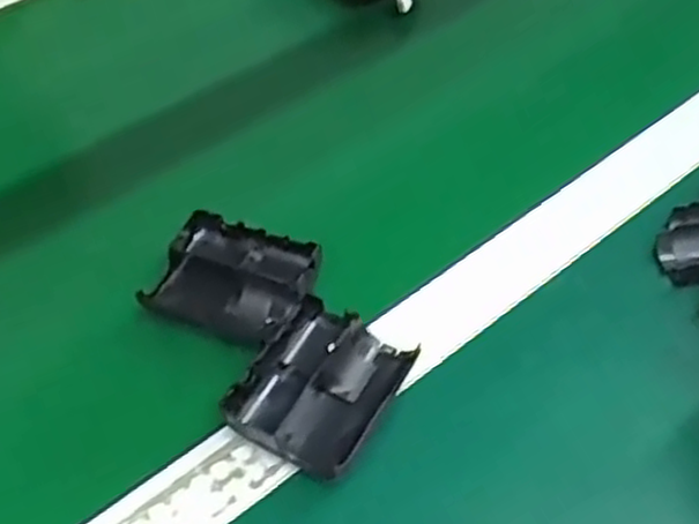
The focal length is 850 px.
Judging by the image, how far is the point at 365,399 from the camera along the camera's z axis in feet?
1.338

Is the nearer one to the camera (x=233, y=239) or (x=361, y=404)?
(x=361, y=404)

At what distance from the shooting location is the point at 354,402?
405mm

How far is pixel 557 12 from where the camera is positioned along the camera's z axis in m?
0.739

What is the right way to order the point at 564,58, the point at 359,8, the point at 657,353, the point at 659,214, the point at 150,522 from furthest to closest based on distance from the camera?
the point at 564,58 → the point at 359,8 → the point at 659,214 → the point at 657,353 → the point at 150,522

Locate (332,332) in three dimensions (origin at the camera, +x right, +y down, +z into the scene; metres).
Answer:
(-0.009, 0.036, 0.428)

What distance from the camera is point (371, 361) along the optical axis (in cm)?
41.8

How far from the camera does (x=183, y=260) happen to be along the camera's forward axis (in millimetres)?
459

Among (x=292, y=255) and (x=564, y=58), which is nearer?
(x=292, y=255)

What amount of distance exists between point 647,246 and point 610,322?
0.056m

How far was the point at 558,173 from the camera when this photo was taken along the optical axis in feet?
2.663

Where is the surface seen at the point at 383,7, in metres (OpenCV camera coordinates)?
(0.025, -0.187, 0.622)

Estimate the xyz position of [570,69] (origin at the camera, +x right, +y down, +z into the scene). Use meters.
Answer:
(0.197, -0.172, 0.759)

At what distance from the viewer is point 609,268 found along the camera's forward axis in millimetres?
460

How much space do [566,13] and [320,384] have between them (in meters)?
0.473

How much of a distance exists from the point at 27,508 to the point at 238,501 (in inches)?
7.06

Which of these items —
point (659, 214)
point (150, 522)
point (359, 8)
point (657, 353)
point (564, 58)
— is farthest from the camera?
point (564, 58)

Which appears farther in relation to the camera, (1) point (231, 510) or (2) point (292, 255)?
(2) point (292, 255)

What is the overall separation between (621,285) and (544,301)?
1.72 inches

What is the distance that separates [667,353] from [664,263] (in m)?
0.061

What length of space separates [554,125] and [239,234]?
0.425 metres

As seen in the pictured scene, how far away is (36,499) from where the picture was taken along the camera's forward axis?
501mm

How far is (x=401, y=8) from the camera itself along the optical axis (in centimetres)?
61.1
